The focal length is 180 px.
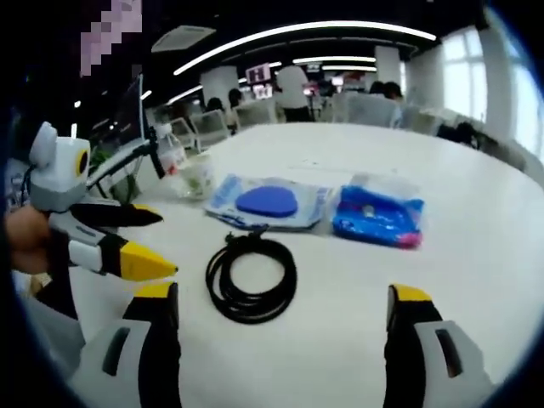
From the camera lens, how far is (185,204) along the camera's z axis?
36.0 cm

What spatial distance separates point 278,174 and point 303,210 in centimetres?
16.2

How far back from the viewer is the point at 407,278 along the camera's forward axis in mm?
159

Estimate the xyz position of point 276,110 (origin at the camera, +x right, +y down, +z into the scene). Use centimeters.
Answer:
(-6.2, -172.8, 289.0)

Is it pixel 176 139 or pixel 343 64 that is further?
pixel 343 64

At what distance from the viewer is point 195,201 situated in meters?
0.360

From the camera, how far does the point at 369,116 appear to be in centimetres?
124.5

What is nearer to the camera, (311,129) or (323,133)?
(323,133)

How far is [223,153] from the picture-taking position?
2.070 ft

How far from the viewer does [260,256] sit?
224 mm

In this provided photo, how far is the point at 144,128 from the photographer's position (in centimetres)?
41.7

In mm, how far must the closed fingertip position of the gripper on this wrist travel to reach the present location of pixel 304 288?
63

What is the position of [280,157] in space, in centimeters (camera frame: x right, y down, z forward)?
(0.2, -13.9, 49.9)

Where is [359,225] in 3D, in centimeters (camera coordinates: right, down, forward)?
(10.6, 2.5, 22.5)

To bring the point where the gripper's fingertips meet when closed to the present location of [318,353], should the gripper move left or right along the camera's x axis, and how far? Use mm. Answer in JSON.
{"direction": "right", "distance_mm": 23}

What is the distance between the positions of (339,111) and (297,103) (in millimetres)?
776

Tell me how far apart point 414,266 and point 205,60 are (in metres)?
5.522

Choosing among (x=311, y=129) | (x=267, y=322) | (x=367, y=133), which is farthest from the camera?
(x=311, y=129)

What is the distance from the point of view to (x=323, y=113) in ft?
9.833

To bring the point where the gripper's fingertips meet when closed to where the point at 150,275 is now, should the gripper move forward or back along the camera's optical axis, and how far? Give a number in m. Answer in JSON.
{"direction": "back", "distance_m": 0.024}

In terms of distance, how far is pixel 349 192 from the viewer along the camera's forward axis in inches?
9.32

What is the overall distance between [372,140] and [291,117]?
2294 mm

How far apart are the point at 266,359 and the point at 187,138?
2.815 meters

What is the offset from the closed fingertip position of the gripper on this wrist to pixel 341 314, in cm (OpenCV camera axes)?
(4.9, 5.0, 2.0)

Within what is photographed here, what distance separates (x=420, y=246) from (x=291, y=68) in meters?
2.795

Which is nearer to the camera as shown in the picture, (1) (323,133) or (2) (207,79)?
(1) (323,133)

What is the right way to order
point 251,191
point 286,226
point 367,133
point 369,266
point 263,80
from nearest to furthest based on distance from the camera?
point 369,266 → point 286,226 → point 251,191 → point 367,133 → point 263,80
